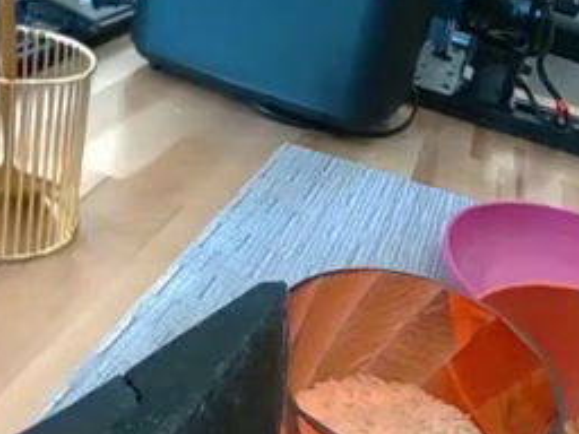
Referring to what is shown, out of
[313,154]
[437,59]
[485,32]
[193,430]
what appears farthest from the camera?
[437,59]

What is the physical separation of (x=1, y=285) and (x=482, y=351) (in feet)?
0.815

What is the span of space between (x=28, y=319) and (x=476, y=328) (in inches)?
8.69

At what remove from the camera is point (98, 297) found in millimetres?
388

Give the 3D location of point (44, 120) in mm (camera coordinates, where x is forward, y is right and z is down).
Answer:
(381, -121, -49)

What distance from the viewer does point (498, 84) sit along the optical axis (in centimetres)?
74.5

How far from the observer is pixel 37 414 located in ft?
1.038

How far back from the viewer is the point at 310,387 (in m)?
0.253

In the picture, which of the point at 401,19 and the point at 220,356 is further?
the point at 401,19

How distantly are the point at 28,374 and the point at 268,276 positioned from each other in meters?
0.143

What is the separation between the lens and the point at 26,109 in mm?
371

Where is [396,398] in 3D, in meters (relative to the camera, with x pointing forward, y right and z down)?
(0.251, 0.037, 0.062)

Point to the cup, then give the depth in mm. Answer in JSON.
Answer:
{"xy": [415, 417], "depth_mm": 244}

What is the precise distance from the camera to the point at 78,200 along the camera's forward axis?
0.431m

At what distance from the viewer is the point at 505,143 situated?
2.353 feet

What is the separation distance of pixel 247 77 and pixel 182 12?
0.078 m

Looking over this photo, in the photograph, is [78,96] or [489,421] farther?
[78,96]

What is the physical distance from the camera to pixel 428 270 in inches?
18.57
